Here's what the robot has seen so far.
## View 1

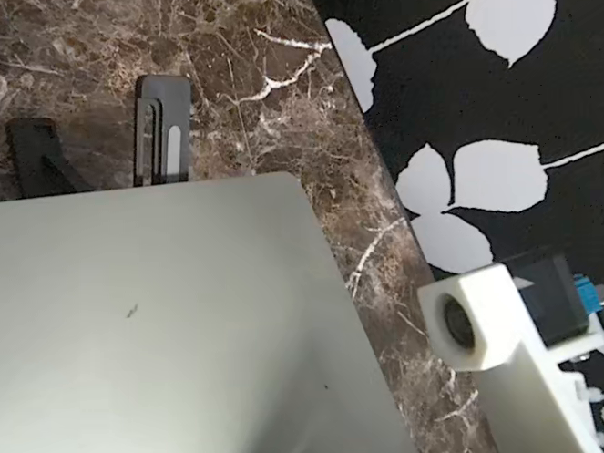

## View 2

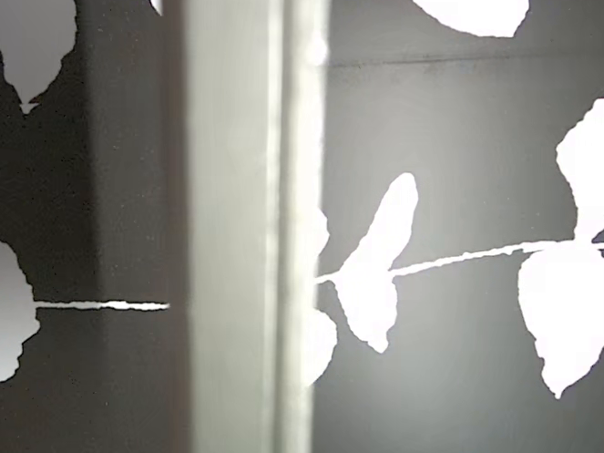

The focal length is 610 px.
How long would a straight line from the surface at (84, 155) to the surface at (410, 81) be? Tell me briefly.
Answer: About 211 mm.
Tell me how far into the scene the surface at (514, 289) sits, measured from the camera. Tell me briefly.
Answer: 452 mm or so.
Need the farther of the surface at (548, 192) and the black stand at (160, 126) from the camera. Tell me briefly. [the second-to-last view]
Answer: The surface at (548, 192) is the more distant one.
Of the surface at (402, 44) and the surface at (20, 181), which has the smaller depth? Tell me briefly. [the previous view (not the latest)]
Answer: The nearer one is the surface at (20, 181).
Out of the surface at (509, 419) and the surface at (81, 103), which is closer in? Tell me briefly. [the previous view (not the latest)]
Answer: The surface at (509, 419) is closest.
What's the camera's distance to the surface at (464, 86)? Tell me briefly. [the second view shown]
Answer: The camera is 406 mm from the surface at (464, 86).
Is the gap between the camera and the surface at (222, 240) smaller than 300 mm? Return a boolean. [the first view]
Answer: true
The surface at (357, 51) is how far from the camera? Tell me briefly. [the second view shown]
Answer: The depth is 387 mm.
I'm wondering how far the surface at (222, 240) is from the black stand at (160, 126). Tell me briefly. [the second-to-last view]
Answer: Roughly 53 mm in a straight line.
